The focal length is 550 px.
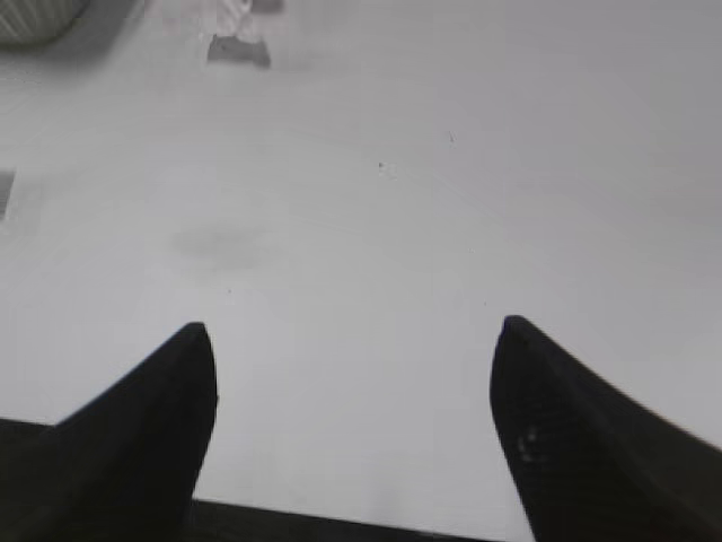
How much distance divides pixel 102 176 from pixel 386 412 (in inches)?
8.73

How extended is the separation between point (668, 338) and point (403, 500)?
0.172m

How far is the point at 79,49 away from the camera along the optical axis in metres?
0.383

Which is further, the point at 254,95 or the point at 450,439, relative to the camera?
the point at 254,95

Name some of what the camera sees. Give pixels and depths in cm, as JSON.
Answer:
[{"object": "basket", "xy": [33, 18], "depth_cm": 36.2}]

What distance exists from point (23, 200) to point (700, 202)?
414mm

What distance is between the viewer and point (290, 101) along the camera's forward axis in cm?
37.2

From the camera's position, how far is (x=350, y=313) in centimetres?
31.1

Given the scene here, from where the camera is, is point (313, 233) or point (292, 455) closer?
point (292, 455)

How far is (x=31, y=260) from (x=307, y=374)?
17.1cm

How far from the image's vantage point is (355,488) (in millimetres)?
271

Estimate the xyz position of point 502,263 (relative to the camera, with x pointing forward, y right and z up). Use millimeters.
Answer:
(328, 82, -8)

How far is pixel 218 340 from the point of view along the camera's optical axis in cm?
30.0

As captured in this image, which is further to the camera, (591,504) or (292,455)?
(292,455)

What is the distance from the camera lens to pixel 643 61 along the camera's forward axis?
1.310 ft

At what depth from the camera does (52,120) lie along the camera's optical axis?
0.358m

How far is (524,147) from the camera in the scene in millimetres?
364

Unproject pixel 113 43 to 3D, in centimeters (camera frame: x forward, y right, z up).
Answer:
(38.6, -17.3, 14.3)
